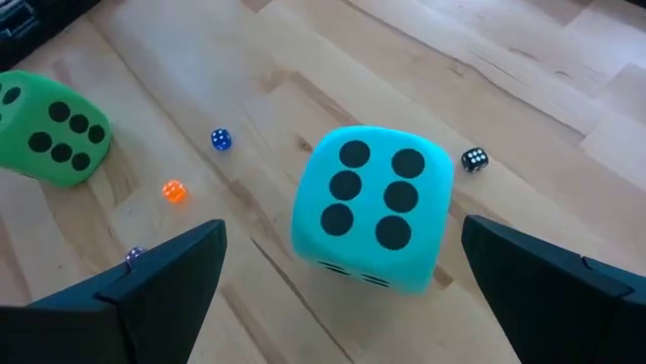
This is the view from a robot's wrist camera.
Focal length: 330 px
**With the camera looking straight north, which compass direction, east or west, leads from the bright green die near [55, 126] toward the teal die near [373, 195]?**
East.

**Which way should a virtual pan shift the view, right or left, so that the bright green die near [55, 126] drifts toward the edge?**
Right.

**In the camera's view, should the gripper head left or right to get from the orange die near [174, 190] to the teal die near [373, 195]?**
Right.

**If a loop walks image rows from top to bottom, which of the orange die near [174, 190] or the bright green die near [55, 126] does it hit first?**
The bright green die.

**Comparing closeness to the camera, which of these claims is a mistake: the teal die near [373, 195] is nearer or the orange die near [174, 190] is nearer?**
The orange die is nearer.

